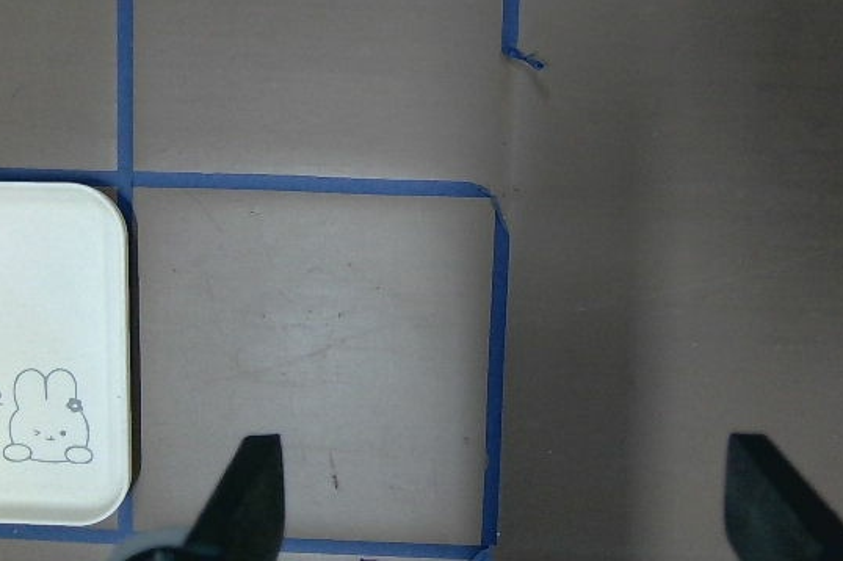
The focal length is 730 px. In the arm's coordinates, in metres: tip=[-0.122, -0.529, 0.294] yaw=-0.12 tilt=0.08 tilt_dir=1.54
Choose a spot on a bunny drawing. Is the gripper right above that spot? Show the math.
Bunny drawing: at (49, 427)
Spot straight below the gripper: (482, 263)
Error right in the picture ≈ -0.286 m
Error up in the picture ≈ -0.102 m
Picture right, in the arm's axes = (cos(yaw), sin(yaw)) = (cos(-0.12), sin(-0.12)) = (0.993, -0.120)
Picture up, in the arm's axes = (-sin(yaw), cos(yaw)) = (0.120, 0.993)
Move = error right × picture right + error up × picture up = -0.286 × (0.993, -0.120) + (-0.102) × (0.120, 0.993) = (-0.296, -0.067) m
Goal = tip + move = (-0.122, -0.529) + (-0.296, -0.067) = (-0.418, -0.596) m
Length of the move = √((-0.296)² + (-0.067)²) = 0.303 m
Lined up (within 0.02 m)? 0.303 ≥ 0.02, so no
